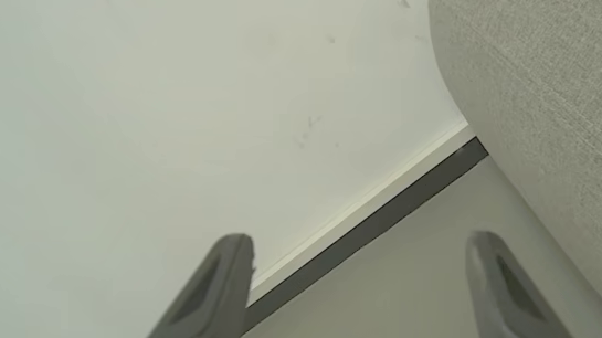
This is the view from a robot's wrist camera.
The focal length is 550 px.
[INFO] distance camera to pixel (348, 116): 68.6 centimetres
[INFO] camera range to pixel (598, 236): 24.7 centimetres
[INFO] distance from camera to pixel (319, 55): 64.5 centimetres
[INFO] estimated depth of pixel (346, 149): 71.1 centimetres
